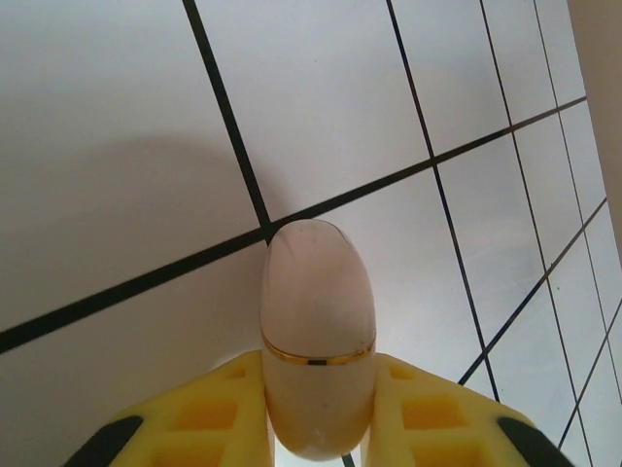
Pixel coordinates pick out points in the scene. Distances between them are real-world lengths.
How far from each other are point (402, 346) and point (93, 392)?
0.110m

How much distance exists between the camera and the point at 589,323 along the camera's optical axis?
0.307 metres

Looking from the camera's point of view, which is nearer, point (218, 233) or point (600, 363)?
point (218, 233)

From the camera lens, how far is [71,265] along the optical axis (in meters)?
0.083

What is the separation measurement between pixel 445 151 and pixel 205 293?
0.139m

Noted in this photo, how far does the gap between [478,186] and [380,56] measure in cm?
9.0

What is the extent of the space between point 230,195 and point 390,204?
0.072 meters

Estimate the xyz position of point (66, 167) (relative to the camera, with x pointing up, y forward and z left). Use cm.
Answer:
(1.5, 8.4, 5.3)

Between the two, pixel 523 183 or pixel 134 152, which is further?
pixel 523 183

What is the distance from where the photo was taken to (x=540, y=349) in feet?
0.786

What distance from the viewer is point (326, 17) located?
5.57 inches

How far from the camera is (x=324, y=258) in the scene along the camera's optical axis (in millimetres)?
73

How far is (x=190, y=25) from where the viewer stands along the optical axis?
0.348 feet

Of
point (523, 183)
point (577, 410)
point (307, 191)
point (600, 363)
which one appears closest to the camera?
point (307, 191)

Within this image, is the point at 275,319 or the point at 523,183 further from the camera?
the point at 523,183

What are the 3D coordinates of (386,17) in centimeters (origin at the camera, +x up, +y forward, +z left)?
(9.4, 16.6, -3.3)

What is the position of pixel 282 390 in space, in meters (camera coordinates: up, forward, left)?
(-0.029, 0.071, 0.005)

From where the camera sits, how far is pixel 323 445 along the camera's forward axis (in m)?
0.072

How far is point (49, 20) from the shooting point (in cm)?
8.4

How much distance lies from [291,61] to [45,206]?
3.40 inches

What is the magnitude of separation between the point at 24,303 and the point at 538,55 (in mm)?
345

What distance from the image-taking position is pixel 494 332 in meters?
0.203

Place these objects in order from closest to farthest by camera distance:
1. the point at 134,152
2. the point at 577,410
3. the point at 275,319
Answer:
the point at 275,319 < the point at 134,152 < the point at 577,410
